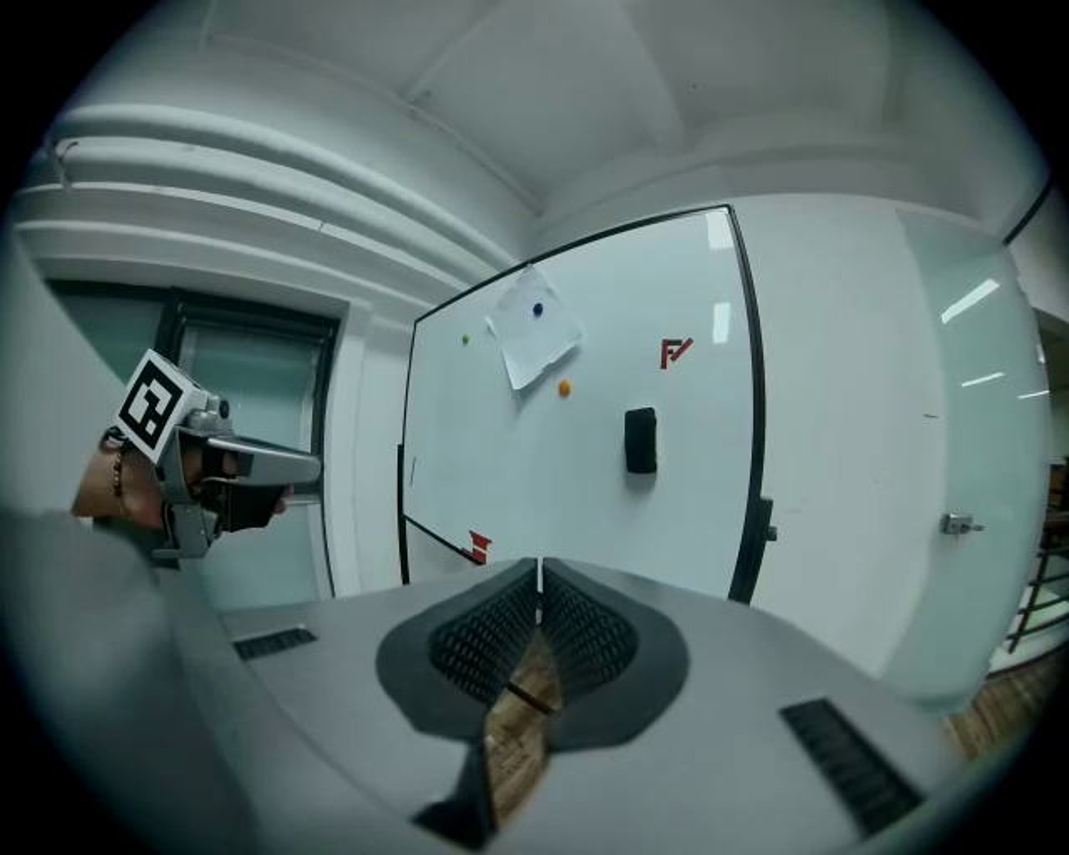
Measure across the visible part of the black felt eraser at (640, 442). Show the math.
Physical size ~ 11.1 cm
Edge pixels: (639, 410), (641, 473)
Size in the image = sqrt((641 - 639)**2 + (473 - 410)**2) = 63 px
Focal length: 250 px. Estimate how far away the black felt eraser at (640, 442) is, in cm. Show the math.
Depth = focal length * physical size / size in the image = 250 * 11.1 / 63 = 44.0 cm
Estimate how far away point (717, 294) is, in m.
0.371
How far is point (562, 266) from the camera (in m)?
0.580
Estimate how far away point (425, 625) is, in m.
0.052
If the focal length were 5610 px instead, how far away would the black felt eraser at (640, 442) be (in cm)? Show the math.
Depth = focal length * physical size / size in the image = 5610 * 11.1 / 63 = 988.4 cm
